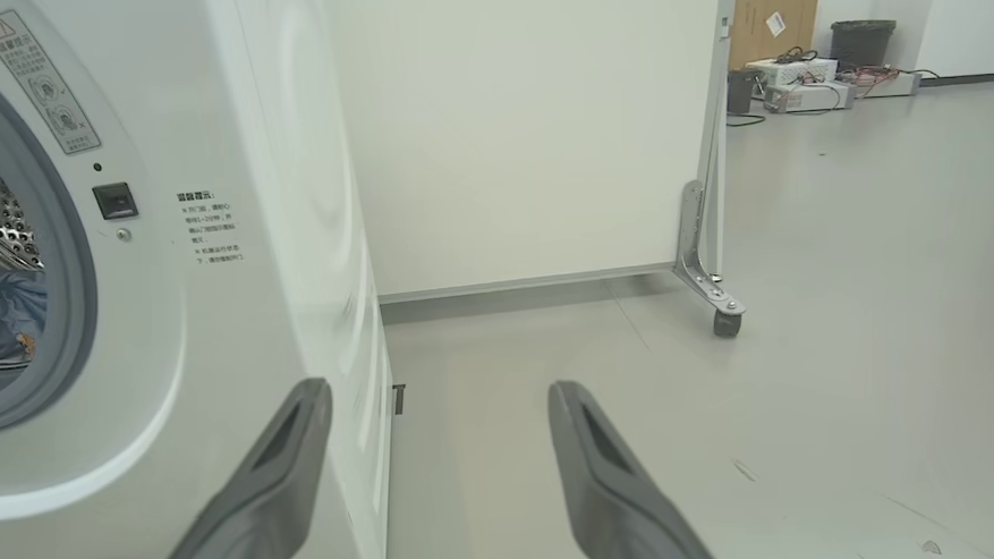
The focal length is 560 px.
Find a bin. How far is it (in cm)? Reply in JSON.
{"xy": [861, 39], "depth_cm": 248.9}
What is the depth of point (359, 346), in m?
0.620
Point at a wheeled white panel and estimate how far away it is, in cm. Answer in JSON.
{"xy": [520, 108], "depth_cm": 92.5}
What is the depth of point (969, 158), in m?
1.622
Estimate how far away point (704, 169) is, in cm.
100.2
